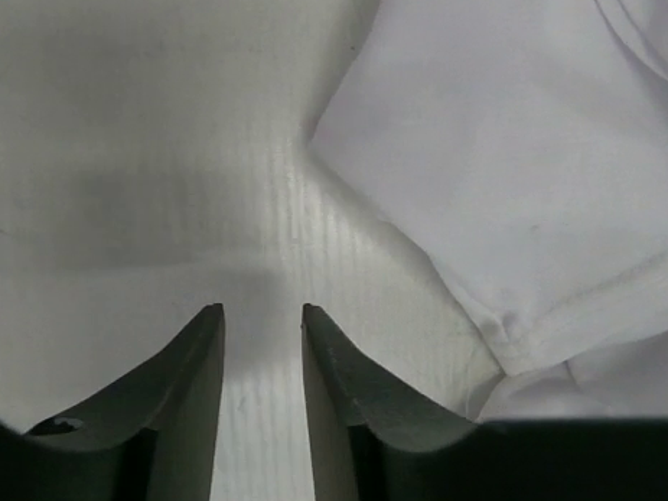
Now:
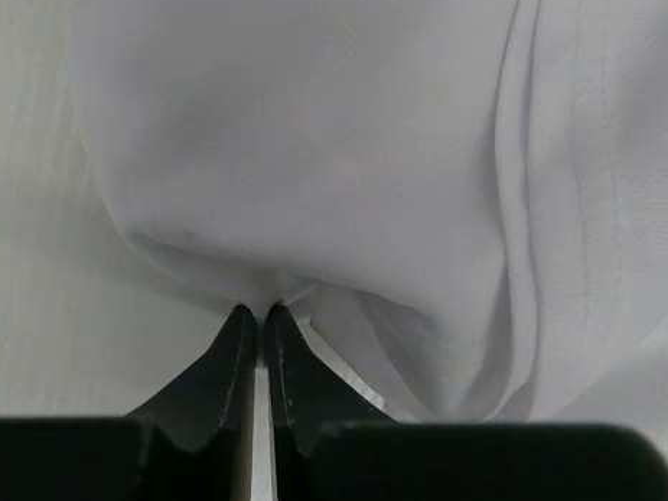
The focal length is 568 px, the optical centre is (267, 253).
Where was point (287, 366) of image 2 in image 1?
on the gripper
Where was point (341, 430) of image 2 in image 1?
on the gripper
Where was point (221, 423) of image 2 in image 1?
on the gripper
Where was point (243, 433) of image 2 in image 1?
on the gripper
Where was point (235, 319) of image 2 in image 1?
on the gripper
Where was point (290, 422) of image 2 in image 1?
on the gripper
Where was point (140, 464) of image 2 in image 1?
on the gripper
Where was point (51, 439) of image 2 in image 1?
on the gripper
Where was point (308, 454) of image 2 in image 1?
on the gripper
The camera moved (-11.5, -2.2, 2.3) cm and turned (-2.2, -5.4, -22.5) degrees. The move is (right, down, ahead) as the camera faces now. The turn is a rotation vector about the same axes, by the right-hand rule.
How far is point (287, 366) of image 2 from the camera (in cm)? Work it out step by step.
Match in image 1: it moves with the camera, so can't triangulate
Estimated depth ≈ 9.9 cm
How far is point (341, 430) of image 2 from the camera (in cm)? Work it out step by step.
Match in image 1: it moves with the camera, so can't triangulate
Estimated depth ≈ 3.3 cm
